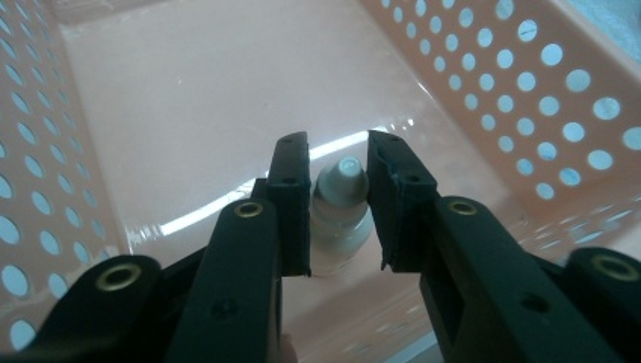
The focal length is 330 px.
(1) Length of the straight line joining the small white bottle seen at column 340, row 204 and the spot at pixel column 8, row 253, in centimetres? No need to be exact. Answer in JSON.
Solution: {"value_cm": 10}
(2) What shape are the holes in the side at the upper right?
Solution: The holes are round.
(3) From this vantage point, how far off is the small white bottle seen at column 340, row 204, in centimetres? No need to be exact. Answer in JSON.
Solution: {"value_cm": 10}
(4) How far from the camera would you say the spot at pixel column 218, row 130 is, in centimetres? No need to be exact. Answer in JSON.
Solution: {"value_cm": 19}
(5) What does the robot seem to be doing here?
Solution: Picking up or placing a small bottle
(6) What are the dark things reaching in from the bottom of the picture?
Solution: Black gripper jaws
